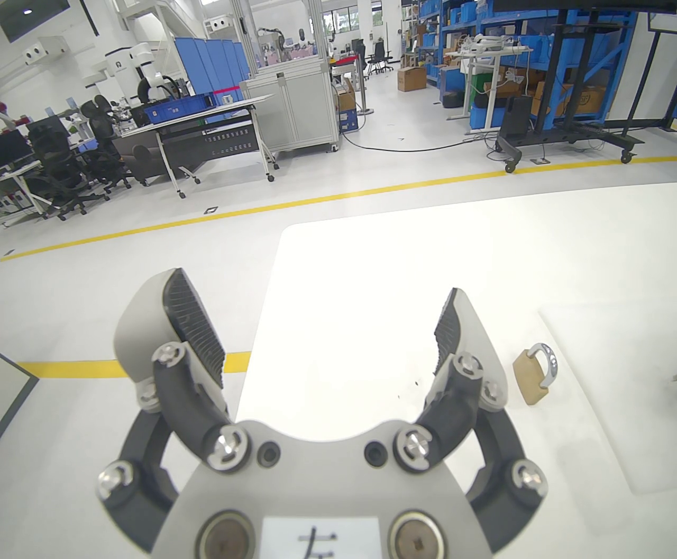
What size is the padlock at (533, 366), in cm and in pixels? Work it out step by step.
True size ≈ 4.3 cm
Opposite edges: (525, 349), (547, 393)
Size in the image = √((547 - 525)² + (393 - 349)²) = 49 px
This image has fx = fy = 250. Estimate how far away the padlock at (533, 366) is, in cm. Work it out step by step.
Distance = focal length × true size / size in the image = 250 × 4.3 / 49 = 21.9 cm
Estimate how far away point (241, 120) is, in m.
2.446
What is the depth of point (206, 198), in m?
2.598
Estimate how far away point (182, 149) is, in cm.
258.9
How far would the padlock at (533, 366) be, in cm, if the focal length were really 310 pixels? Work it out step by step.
Distance = focal length × true size / size in the image = 310 × 4.3 / 49 = 27.2 cm
